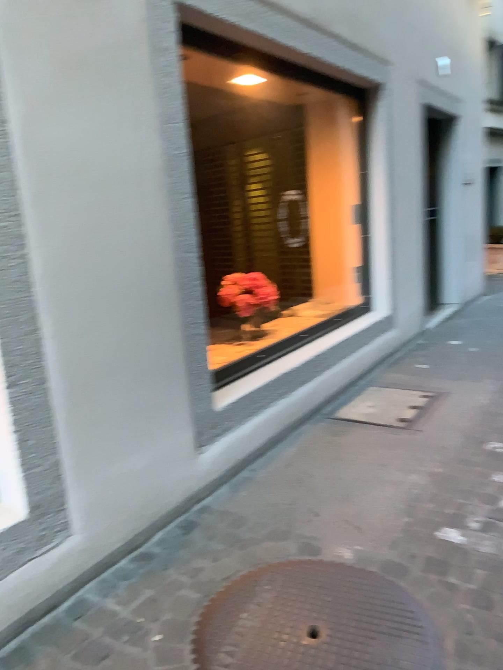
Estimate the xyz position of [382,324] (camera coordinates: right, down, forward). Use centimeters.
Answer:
(103, -2, 434)

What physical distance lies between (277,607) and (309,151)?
11.6 feet

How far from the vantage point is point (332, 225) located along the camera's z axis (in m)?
4.48

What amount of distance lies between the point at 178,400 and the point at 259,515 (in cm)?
58

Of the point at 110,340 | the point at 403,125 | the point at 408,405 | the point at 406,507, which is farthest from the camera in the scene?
the point at 403,125

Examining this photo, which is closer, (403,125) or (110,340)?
(110,340)

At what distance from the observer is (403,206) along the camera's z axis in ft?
15.0

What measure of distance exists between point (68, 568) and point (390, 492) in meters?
1.33

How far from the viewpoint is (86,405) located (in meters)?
1.90

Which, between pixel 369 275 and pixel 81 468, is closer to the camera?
pixel 81 468

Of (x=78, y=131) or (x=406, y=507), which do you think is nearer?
(x=78, y=131)

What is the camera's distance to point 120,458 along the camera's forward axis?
2041mm

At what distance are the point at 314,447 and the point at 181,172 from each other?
1.54 metres

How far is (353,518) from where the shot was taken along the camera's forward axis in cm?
223

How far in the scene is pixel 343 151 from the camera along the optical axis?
14.3 feet

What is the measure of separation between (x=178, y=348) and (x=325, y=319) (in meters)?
1.75

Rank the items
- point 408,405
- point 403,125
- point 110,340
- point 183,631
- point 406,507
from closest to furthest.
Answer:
1. point 183,631
2. point 110,340
3. point 406,507
4. point 408,405
5. point 403,125

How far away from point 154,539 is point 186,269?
1.07 meters

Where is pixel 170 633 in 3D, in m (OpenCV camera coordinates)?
(-0.24, 0.91, 1.67)

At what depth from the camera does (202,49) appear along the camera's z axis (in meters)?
2.64

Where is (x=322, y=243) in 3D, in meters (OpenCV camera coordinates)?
(0.58, -0.69, 4.55)

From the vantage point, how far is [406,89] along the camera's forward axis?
438cm

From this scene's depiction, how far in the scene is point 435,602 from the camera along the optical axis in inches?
68.3
